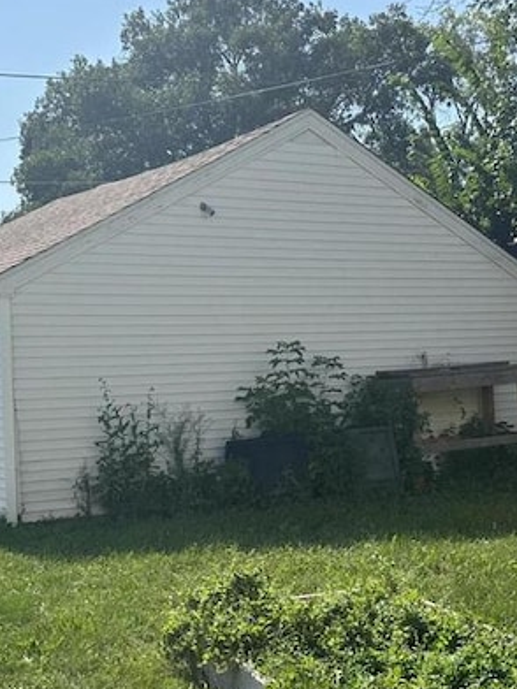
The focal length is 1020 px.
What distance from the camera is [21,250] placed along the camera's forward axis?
11.4 m

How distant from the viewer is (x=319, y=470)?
37.1 ft

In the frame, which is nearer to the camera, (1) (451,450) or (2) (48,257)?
(2) (48,257)

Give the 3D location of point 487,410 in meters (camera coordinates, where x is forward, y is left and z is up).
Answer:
(13.77, -3.09, -0.90)

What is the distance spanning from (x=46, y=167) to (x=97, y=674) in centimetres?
4149

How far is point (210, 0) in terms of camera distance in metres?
47.3

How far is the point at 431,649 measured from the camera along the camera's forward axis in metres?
4.62

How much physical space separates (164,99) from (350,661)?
134 ft

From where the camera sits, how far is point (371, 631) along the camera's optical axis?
4815 millimetres

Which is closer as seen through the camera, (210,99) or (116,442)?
(116,442)

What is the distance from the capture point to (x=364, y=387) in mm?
12226

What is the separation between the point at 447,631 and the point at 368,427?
7157 mm

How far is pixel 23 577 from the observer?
25.4 ft

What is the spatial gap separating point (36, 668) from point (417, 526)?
4886mm

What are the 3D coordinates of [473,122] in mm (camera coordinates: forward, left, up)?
(25431, -5137, 5206)

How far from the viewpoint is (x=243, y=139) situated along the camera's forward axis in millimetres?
12313

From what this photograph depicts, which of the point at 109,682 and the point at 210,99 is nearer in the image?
the point at 109,682

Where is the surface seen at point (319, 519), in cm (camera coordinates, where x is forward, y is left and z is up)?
(990, -60, -172)

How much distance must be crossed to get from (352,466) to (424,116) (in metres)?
19.3

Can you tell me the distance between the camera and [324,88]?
4061 cm

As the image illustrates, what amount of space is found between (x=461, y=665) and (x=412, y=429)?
7.94 metres

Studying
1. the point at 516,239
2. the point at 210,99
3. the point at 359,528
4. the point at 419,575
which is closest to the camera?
the point at 419,575

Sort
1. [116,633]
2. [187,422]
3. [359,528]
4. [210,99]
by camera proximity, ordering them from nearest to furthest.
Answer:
[116,633] < [359,528] < [187,422] < [210,99]
